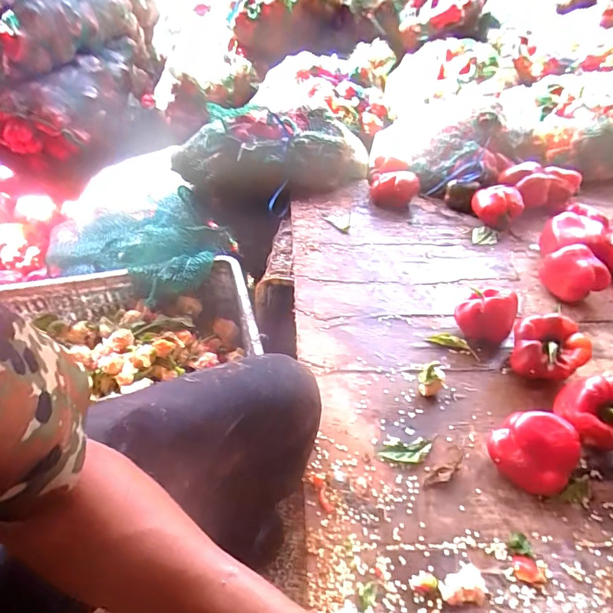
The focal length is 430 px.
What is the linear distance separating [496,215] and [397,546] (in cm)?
72.8

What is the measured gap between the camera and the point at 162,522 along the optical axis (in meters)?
0.305

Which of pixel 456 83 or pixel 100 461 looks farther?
pixel 456 83

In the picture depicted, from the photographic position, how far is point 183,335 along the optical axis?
0.864 metres

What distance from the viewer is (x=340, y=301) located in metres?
0.733

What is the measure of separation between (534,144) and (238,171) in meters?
0.770

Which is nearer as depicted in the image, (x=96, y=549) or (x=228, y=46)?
(x=96, y=549)

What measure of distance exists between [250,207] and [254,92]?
1.837 ft

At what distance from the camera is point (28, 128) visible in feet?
4.421

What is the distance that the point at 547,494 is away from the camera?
49.7 cm

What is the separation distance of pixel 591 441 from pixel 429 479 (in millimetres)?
215

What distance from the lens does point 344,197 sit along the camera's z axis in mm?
1017

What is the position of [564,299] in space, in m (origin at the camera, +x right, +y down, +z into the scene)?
(0.450, -0.011, 0.756)

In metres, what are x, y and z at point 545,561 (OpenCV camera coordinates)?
(0.251, 0.268, 0.455)

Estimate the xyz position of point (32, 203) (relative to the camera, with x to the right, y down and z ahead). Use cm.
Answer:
(-89.9, -33.7, 142.0)

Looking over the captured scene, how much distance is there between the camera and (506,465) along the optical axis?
0.506m

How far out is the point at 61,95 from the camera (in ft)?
4.490

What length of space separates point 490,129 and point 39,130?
1312mm

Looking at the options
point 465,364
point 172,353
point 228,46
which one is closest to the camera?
point 465,364

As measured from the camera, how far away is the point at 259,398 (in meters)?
0.451

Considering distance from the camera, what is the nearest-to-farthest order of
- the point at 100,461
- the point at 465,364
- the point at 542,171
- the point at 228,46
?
the point at 100,461, the point at 465,364, the point at 542,171, the point at 228,46

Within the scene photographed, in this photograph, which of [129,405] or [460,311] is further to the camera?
[460,311]

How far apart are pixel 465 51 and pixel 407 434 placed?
134.3 cm
